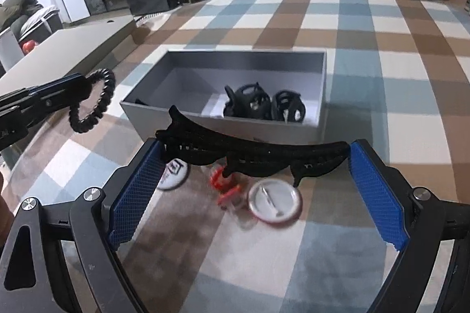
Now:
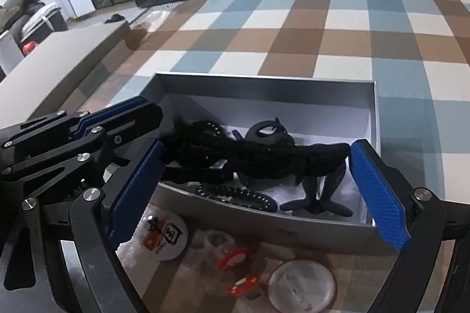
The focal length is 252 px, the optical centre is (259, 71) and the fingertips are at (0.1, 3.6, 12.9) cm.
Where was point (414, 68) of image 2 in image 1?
[370, 56]
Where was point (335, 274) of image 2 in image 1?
[300, 192]
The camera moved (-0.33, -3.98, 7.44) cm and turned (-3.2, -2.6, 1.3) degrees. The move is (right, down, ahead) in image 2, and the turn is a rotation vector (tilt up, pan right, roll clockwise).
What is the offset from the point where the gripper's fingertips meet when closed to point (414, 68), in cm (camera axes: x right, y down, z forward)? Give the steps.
In image 1: (370, 56)
Lens distortion: too large to triangulate
Estimated depth ≈ 23.9 cm
Right of the camera ≈ 17.0 cm
Down from the camera ≈ -0.4 cm
From the fingertips = (right, down, depth) - fingertips = (17.0, -0.4, 23.9) - (0.1, 3.6, 12.9) = (16.9, -4.0, 11.0) cm
Between the fingers? no
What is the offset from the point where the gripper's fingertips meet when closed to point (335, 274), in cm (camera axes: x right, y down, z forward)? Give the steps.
In image 1: (300, 192)
Lens distortion: too large to triangulate
Estimated depth ≈ 11.3 cm
Right of the camera ≈ 4.7 cm
Down from the camera ≈ 12.5 cm
From the fingertips = (right, down, depth) - fingertips = (4.7, 12.5, 11.3) - (0.1, 3.6, 12.9) = (4.6, 8.9, -1.6) cm
Between the fingers? no
